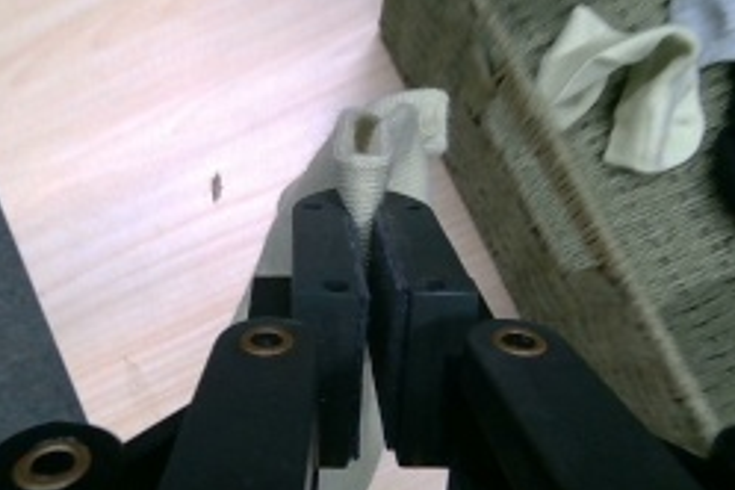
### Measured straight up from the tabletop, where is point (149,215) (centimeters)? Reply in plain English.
Its height is 0.0 centimeters.

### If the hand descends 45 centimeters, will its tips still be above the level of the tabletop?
no

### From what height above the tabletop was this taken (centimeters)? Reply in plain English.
It's 34.4 centimeters up.

